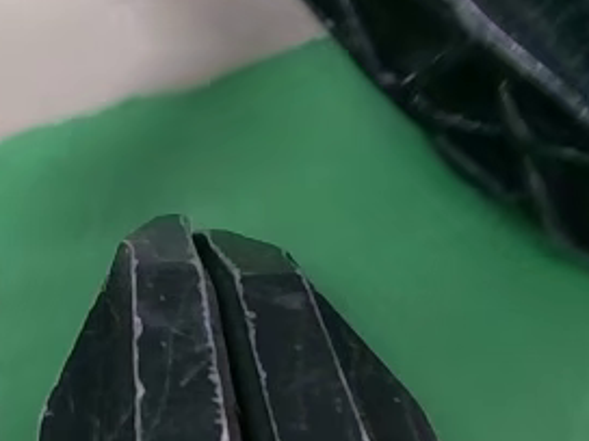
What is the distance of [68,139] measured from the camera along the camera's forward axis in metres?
0.121

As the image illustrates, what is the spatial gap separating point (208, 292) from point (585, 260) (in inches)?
1.86

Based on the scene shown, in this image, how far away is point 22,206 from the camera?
11.7 cm

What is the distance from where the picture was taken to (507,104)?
0.305 feet

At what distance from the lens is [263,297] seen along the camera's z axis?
77mm

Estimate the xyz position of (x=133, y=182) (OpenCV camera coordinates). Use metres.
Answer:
(-0.023, -0.005, 0.117)

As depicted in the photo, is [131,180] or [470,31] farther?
[131,180]

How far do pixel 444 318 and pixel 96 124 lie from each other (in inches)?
2.19

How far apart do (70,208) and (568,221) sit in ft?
0.206

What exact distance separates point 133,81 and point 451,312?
0.185 feet

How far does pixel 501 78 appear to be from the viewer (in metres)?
0.090

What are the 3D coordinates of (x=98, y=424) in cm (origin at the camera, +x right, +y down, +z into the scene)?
(-1.4, 1.5, 6.2)

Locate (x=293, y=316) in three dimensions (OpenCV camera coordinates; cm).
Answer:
(0.0, 0.8, 7.5)

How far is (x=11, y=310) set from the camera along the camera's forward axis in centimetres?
10.9

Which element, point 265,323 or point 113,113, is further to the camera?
point 113,113

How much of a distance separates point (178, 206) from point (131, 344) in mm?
49

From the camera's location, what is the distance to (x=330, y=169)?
114 millimetres

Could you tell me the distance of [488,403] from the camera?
0.321 ft

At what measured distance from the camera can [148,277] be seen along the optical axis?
7.7 centimetres
